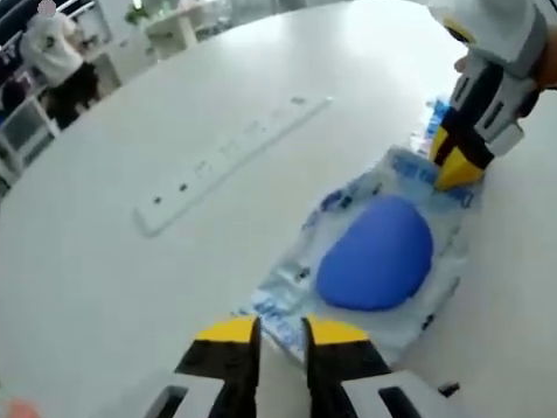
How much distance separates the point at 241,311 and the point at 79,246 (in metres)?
0.241

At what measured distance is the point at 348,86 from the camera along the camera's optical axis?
342 mm

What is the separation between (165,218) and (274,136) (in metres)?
0.158

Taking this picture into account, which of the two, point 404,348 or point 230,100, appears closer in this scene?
point 404,348

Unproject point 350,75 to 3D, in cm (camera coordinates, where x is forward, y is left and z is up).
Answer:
(36.7, -12.3, 22.9)

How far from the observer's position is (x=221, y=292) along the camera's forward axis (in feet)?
0.617

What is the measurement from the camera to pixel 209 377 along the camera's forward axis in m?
0.070

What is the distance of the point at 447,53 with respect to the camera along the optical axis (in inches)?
17.40

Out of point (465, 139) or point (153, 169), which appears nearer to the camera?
point (465, 139)

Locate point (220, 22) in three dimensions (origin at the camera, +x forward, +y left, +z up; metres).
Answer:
(1.748, 0.532, 1.698)

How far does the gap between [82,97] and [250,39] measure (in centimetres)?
198.3

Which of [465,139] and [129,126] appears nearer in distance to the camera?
[465,139]

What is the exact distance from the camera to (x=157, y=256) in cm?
21.5

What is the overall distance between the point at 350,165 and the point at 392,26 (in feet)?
2.353

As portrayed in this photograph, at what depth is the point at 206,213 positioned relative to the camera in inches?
9.31

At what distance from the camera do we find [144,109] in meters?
0.415

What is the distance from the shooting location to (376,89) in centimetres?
33.2

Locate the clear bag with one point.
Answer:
[381, 246]
